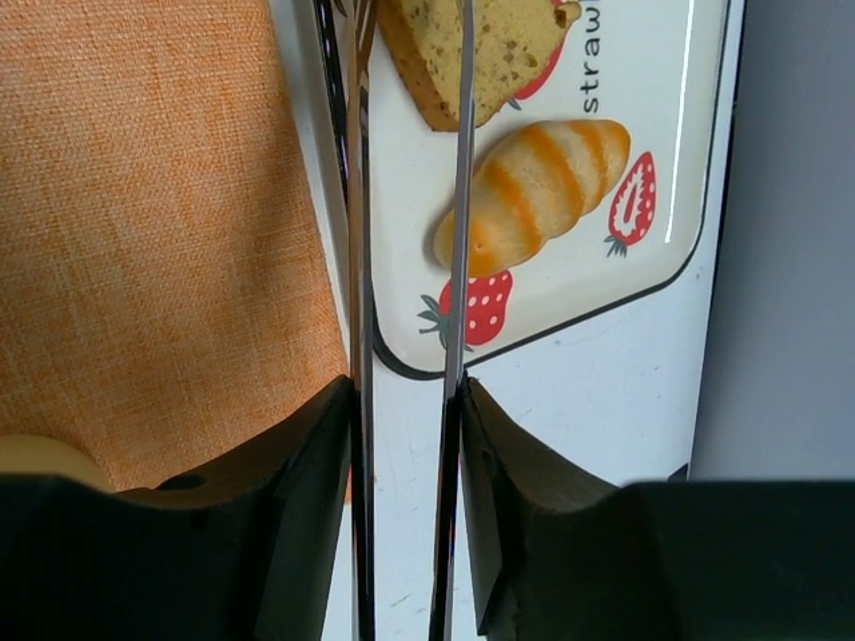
Question: Of left or right, which half of the picture lacks the part of the plate seen at (636, 63)?
Answer: left

Question: If the image centre were the origin and the x-axis pointed left, would the plate seen at (636, 63)'s x value be positive or negative?
Answer: negative

